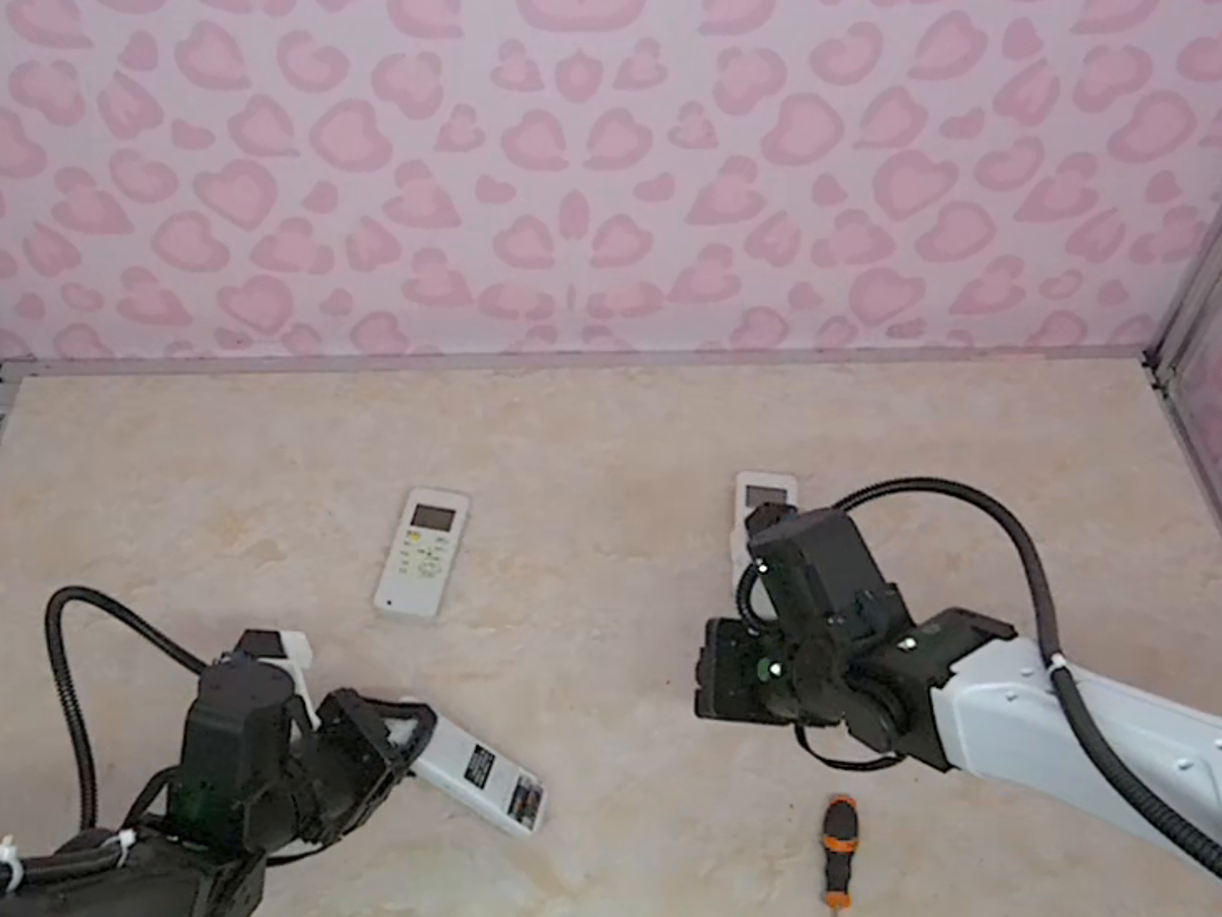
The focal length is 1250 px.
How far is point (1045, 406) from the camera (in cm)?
120.3
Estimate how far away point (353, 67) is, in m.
1.026
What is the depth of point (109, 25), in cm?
98.7
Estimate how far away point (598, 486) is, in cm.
113.0
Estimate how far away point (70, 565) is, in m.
1.079
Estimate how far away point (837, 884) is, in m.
0.890
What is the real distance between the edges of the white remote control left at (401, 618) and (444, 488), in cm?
12.9
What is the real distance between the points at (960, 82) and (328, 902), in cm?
82.1
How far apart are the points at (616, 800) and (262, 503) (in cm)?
41.8
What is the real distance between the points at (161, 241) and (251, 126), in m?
0.155
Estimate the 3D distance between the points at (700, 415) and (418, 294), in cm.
29.5
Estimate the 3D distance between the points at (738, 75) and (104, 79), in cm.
52.2
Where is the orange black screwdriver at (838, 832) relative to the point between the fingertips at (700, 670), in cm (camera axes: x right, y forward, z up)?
10.0, -0.9, -11.7
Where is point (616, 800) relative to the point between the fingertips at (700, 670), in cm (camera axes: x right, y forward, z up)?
-6.0, 1.7, -10.1
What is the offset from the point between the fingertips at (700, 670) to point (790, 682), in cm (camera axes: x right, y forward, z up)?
3.5, -14.0, 1.5
